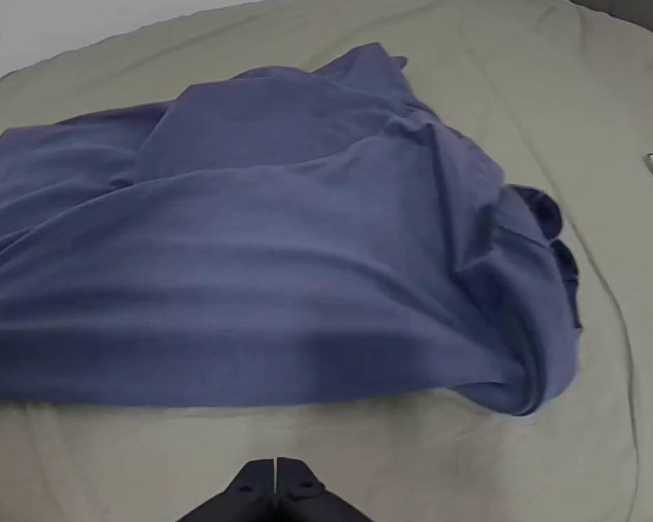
Could you check which is nearer to the camera, the surface at <302, 434> or the surface at <113, 71>?
For the surface at <302, 434> versus the surface at <113, 71>, closer to the camera is the surface at <302, 434>.
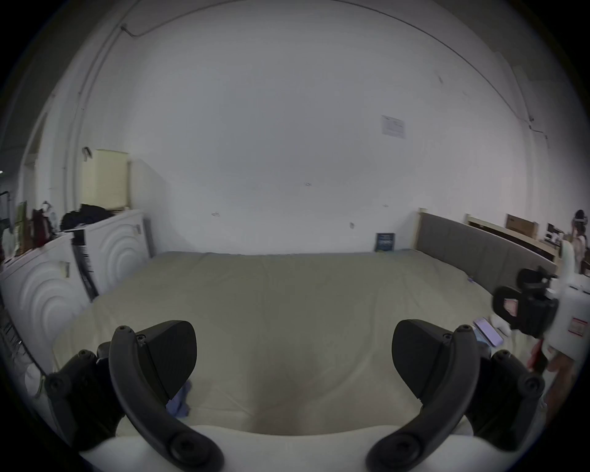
Could you check which is nearer to the camera, the surface at <368, 290> or the surface at <414, 219>?
For the surface at <368, 290> versus the surface at <414, 219>, closer to the camera is the surface at <368, 290>.
